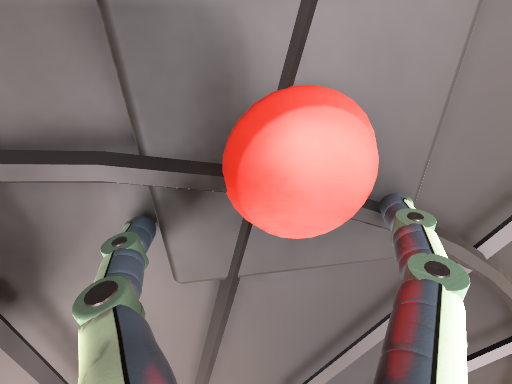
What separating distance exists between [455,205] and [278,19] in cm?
11.6

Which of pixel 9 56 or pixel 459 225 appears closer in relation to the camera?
pixel 9 56

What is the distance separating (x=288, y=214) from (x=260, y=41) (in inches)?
1.82

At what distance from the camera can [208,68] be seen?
6.2cm

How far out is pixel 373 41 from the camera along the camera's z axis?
0.063m

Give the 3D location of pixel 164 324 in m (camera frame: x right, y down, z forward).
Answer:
(-0.049, 0.072, 0.127)

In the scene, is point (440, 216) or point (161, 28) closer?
point (161, 28)

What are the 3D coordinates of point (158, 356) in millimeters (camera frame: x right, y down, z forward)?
(-19, 31, 45)

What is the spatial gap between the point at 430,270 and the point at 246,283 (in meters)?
0.086

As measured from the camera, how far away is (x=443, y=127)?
9.3 cm

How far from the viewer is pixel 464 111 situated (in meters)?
0.091

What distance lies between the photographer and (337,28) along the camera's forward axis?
0.200 feet

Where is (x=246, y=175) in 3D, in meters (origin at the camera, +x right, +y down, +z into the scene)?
(-0.003, -0.004, 0.063)

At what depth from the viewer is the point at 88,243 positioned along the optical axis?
0.098 meters

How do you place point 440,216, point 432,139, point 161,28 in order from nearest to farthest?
point 161,28 → point 432,139 → point 440,216

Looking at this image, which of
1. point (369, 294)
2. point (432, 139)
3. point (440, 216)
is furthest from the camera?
point (369, 294)

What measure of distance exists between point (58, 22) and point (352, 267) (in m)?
0.149

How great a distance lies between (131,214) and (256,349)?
0.117 meters

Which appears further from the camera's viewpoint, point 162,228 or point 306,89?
point 162,228

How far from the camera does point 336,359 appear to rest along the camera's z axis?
145 millimetres

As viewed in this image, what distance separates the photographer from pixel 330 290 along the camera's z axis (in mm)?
131

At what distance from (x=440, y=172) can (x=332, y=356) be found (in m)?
0.140

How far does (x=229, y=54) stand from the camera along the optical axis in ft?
0.199
